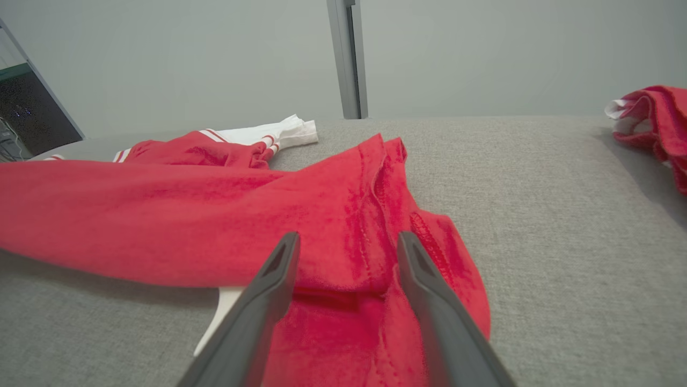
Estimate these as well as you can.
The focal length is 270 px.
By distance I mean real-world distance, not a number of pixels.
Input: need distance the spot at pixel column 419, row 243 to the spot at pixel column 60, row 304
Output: Just about 205 millimetres.
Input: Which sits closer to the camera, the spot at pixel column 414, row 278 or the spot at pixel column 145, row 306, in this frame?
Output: Pretty sure it's the spot at pixel column 414, row 278.
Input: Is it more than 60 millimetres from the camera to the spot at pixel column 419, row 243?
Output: yes
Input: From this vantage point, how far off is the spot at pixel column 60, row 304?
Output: 148 millimetres or so.
